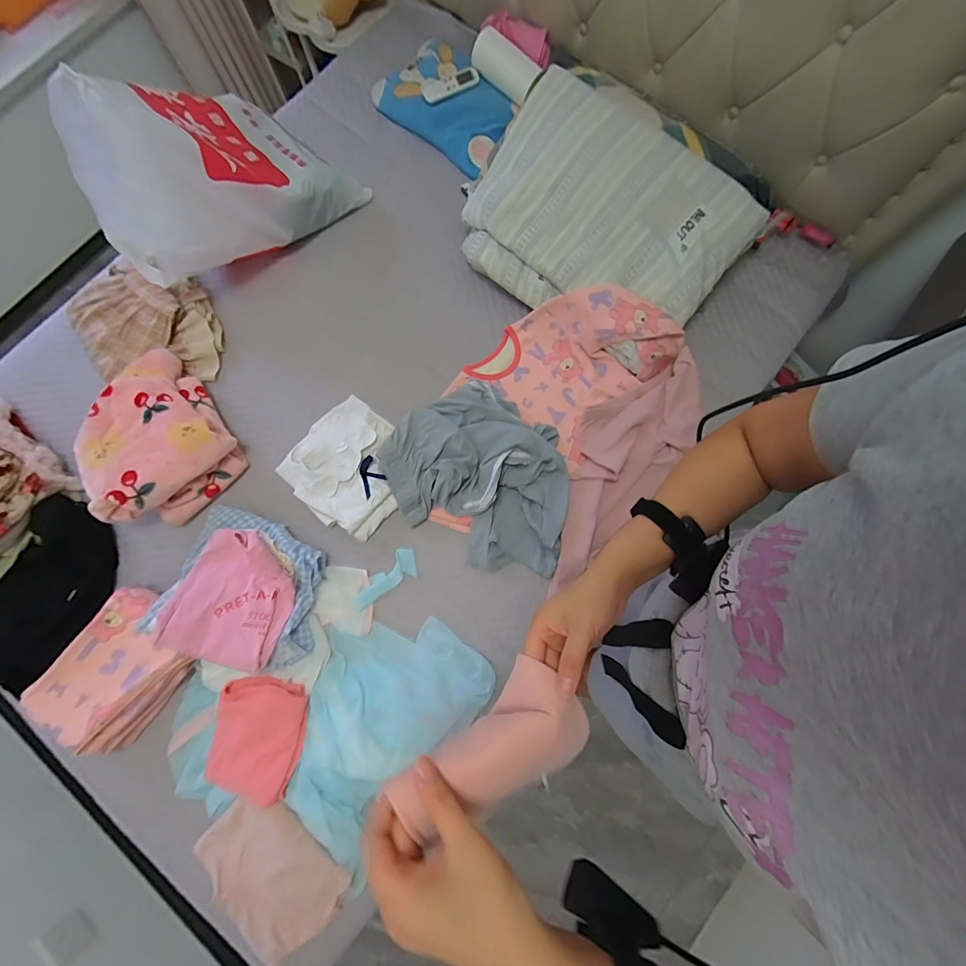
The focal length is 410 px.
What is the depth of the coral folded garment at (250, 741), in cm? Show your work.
Endpoints: (274, 676), (250, 802)
True size: about 23.9 cm
Apparent size = sqrt((274 - 250)^2 + (802 - 676)^2) = 128 px
Distance = focal length * true size / apparent size = 410 * 23.9 / 128 = 76.6 cm
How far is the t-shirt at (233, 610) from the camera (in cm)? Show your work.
Endpoints: (258, 532), (198, 660)
True size: about 26.7 cm
Apparent size = sqrt((258 - 198)^2 + (660 - 532)^2) = 141 px
Distance = focal length * true size / apparent size = 410 * 26.7 / 141 = 77.6 cm
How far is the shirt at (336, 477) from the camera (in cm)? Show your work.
Endpoints: (392, 424), (311, 512)
True size: about 25.6 cm
Apparent size = sqrt((392 - 311)^2 + (512 - 424)^2) = 120 px
Distance = focal length * true size / apparent size = 410 * 25.6 / 120 = 87.5 cm
